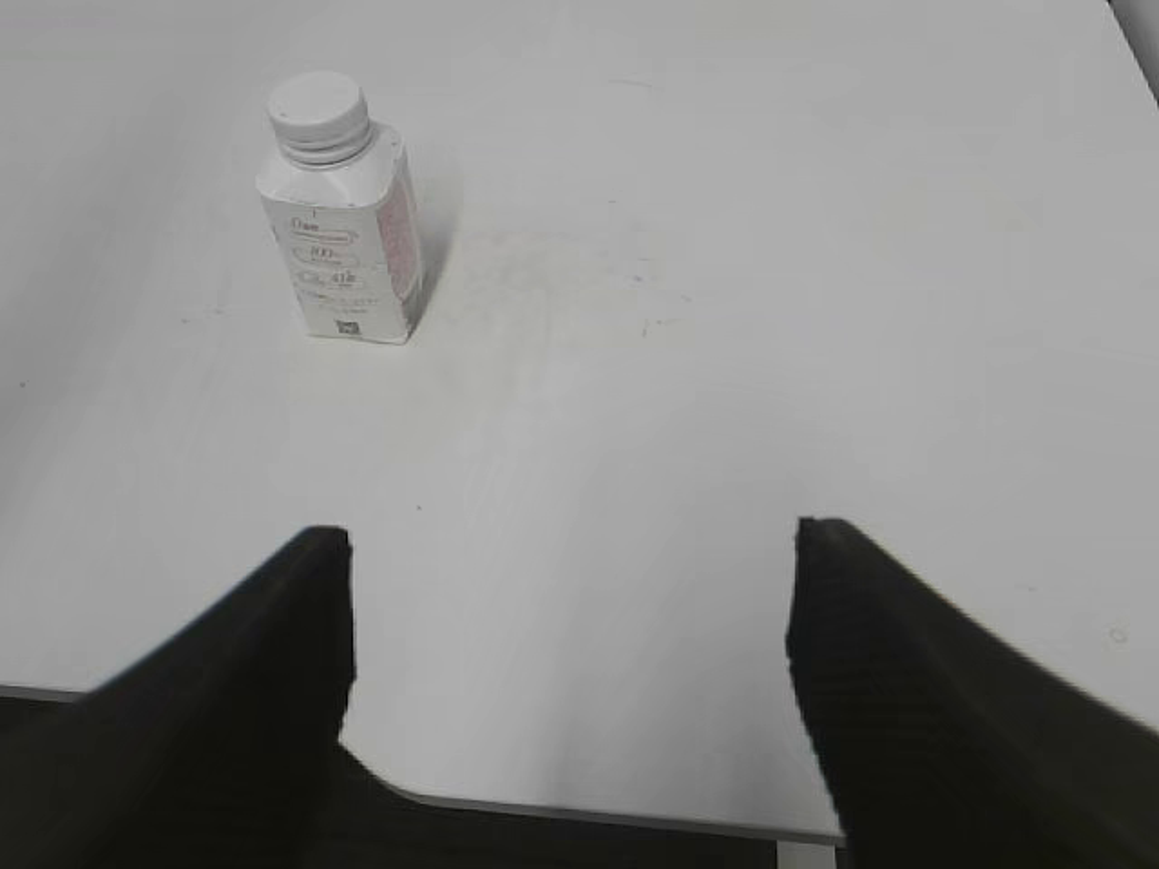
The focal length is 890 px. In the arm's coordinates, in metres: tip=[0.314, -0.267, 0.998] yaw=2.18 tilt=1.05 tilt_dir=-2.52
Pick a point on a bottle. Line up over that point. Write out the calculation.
Bottle: pixel (344, 245)
Going straight down, the gripper lands at: (572, 867)
Offset right in the picture ≈ -0.097 m
Offset up in the picture ≈ 0.236 m
Picture right, in the arm's axes = (cos(yaw), sin(yaw)) = (cos(2.18), sin(2.18)) = (-0.572, 0.820)
Picture up, in the arm's axes = (-sin(yaw), cos(yaw)) = (-0.820, -0.572)
Move = offset right · picture right + offset up · picture up = -0.097 · (-0.572, 0.820) + 0.236 · (-0.820, -0.572) = (-0.138, -0.215) m
Target = tip + move = (0.314, -0.267) + (-0.138, -0.215) = (0.176, -0.482) m
Length of the move = √((-0.138)² + (-0.215)²) = 0.255 m
Lined up to begin with (within 0.02 m)? 0.255 ≥ 0.02, so no
